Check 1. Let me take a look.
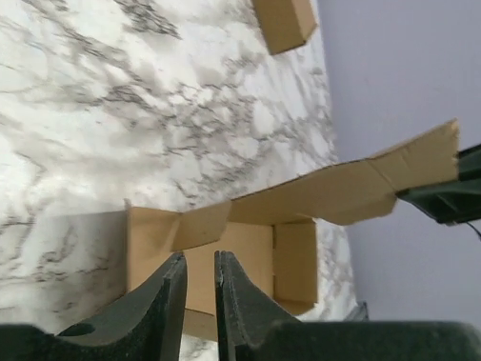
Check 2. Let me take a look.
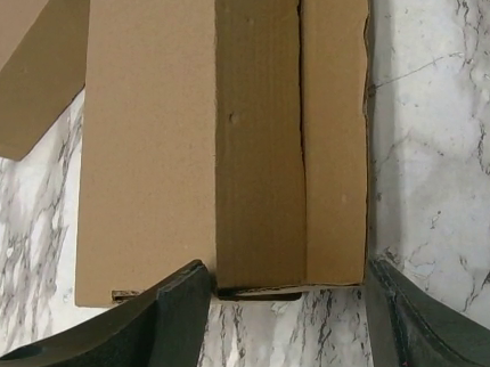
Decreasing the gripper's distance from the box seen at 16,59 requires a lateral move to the left.
